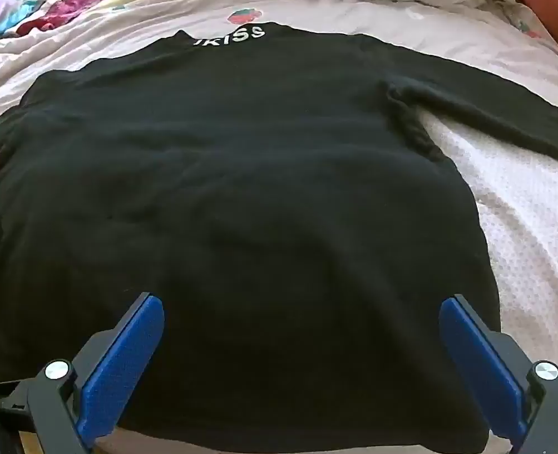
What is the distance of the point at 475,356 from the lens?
80 mm

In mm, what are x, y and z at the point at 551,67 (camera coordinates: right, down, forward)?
(371, -214, 317)

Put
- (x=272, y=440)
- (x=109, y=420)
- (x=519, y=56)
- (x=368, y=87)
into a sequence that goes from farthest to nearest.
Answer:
(x=519, y=56), (x=368, y=87), (x=272, y=440), (x=109, y=420)

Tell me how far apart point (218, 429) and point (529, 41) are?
62.5cm

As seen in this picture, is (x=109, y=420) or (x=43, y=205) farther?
(x=43, y=205)

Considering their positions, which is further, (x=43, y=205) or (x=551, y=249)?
(x=43, y=205)

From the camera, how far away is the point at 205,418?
15.6 cm

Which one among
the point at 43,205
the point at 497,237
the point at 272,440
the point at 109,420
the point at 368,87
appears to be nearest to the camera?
the point at 109,420

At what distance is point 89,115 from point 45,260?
0.622ft

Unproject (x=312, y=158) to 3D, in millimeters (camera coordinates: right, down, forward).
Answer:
(22, -44, 218)

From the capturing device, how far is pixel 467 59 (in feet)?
1.100

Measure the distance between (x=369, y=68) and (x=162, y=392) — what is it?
12.82 inches

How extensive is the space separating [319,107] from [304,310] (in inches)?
7.28

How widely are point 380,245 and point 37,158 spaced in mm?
301

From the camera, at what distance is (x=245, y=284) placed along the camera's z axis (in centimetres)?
17.2

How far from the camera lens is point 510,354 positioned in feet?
0.228

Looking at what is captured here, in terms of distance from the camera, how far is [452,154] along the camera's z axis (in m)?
0.225

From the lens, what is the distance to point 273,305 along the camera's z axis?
0.166 m

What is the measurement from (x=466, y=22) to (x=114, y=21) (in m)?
0.610

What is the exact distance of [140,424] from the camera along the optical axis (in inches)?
6.29

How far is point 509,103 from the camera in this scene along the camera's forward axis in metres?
0.268

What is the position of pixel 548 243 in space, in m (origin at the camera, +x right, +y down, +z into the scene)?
(0.172, 0.014, 0.170)

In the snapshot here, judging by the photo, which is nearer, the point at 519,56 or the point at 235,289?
the point at 235,289
